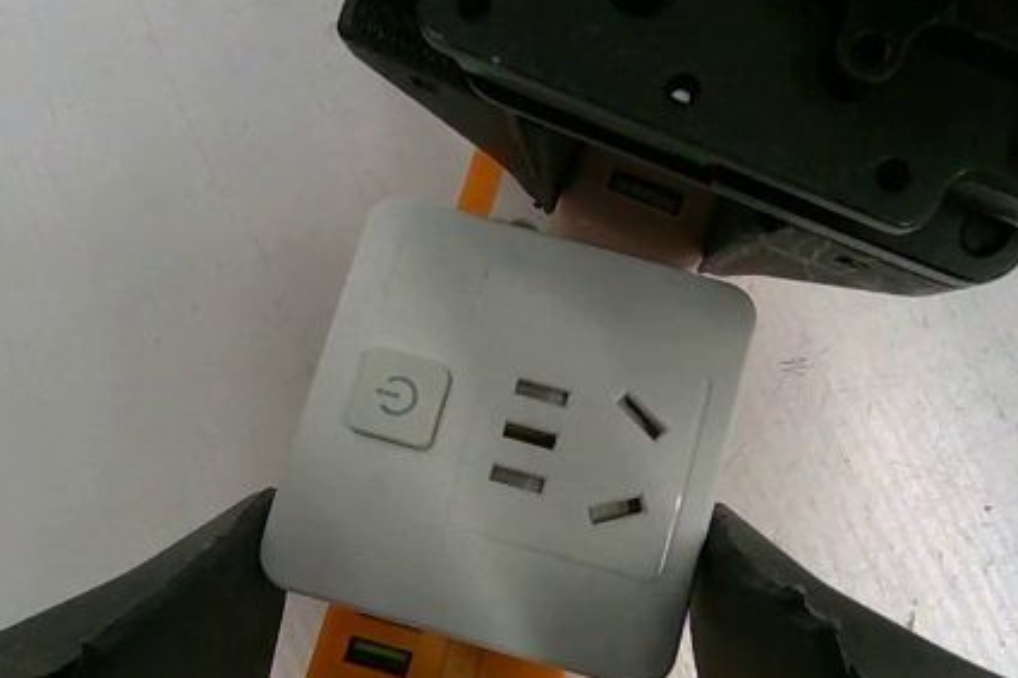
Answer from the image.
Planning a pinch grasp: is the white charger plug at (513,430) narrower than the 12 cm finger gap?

Yes.

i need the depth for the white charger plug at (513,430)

Around 13.0 cm.

